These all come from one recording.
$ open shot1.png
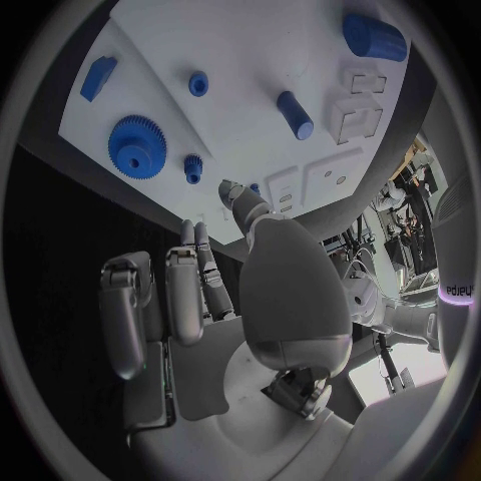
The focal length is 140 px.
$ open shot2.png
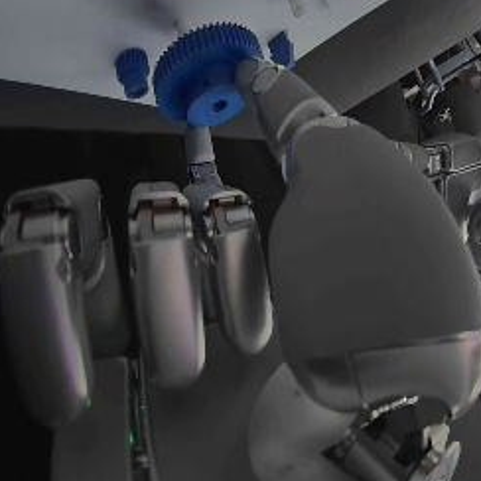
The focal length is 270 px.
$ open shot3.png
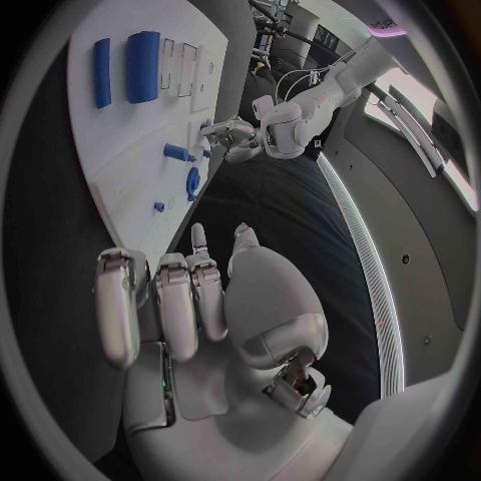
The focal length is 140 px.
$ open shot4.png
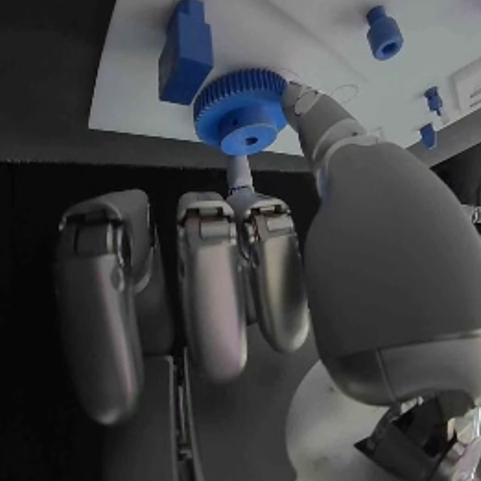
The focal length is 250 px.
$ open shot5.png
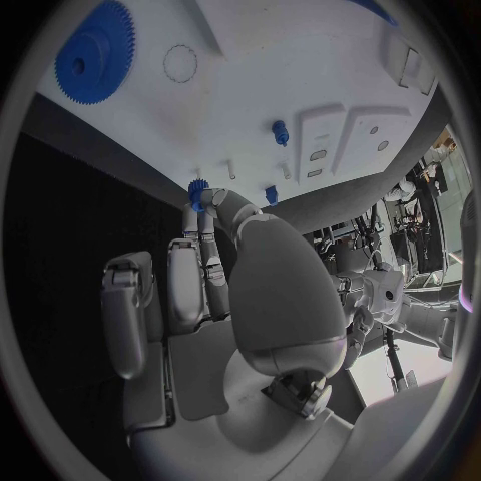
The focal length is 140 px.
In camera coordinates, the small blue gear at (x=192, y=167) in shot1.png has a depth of 5 inches.
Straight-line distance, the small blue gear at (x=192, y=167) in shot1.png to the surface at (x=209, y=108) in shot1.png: 2 inches.
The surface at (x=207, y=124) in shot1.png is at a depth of 4 inches.
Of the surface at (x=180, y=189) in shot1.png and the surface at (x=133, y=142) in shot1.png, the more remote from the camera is the surface at (x=180, y=189) in shot1.png.
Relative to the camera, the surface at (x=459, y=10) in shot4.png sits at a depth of 2 inches.
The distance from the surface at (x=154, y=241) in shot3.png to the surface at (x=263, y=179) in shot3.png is 51 inches.
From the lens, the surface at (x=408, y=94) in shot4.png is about 6 inches away.
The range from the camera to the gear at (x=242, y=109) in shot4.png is 5 inches.
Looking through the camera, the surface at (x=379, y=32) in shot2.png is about 10 inches away.
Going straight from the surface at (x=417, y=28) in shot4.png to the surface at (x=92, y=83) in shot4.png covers 6 inches.
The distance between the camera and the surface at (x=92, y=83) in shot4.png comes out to 4 inches.
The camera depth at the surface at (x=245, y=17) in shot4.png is 3 inches.
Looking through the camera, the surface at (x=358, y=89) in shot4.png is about 5 inches away.
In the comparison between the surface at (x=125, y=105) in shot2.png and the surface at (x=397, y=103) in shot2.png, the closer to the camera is the surface at (x=125, y=105) in shot2.png.
